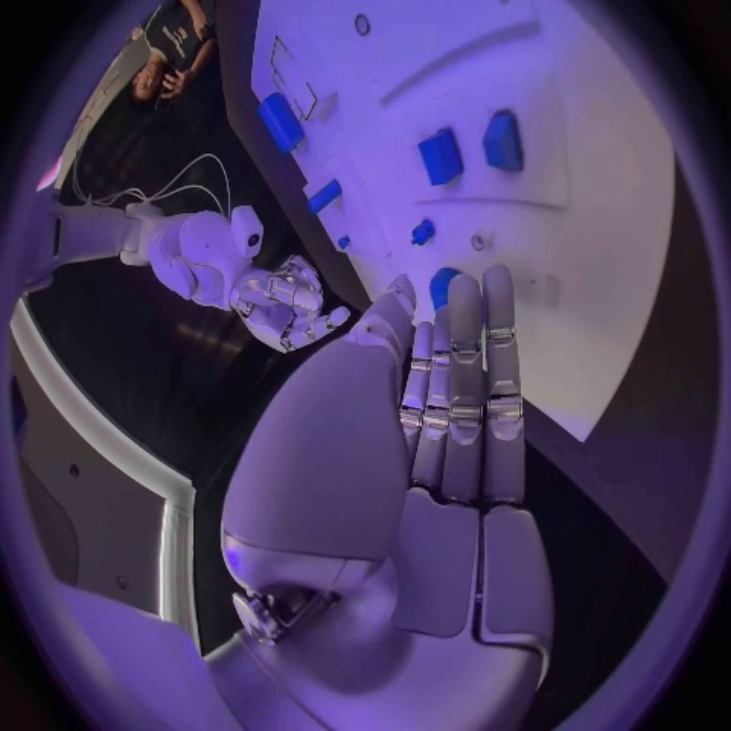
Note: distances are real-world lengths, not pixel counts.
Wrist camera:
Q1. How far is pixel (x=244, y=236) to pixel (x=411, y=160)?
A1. 21.3 centimeters

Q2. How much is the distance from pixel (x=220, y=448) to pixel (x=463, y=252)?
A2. 172.2 centimeters

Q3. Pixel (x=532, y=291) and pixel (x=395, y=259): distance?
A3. 15.9 centimeters

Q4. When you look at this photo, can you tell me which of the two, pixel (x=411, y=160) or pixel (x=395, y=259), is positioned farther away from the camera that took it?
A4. pixel (x=395, y=259)

